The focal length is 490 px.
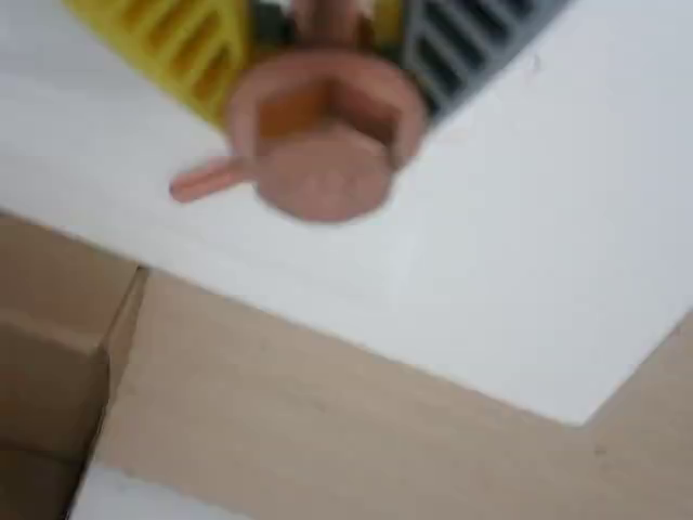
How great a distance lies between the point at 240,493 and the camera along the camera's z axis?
0.28 meters
